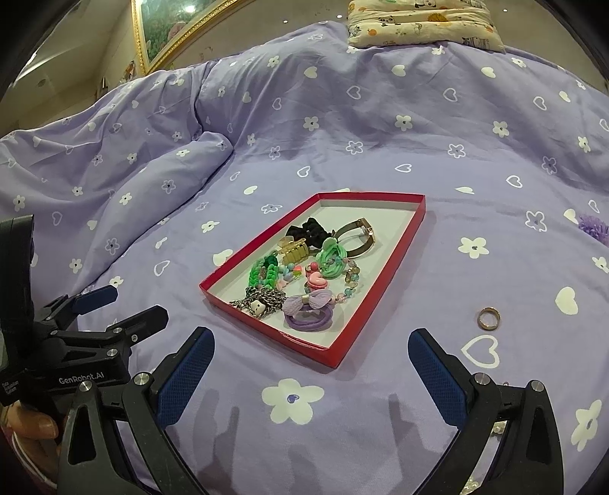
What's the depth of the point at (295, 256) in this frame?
Approx. 30.8 centimetres.
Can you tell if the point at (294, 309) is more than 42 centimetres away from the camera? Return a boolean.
False
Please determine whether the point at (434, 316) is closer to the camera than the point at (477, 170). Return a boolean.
True
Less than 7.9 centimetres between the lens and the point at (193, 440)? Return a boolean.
False
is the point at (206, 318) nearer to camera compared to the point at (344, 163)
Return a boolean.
True
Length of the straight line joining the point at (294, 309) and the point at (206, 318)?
Approx. 12.3 centimetres.
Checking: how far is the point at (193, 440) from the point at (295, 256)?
Approx. 24.4 centimetres.
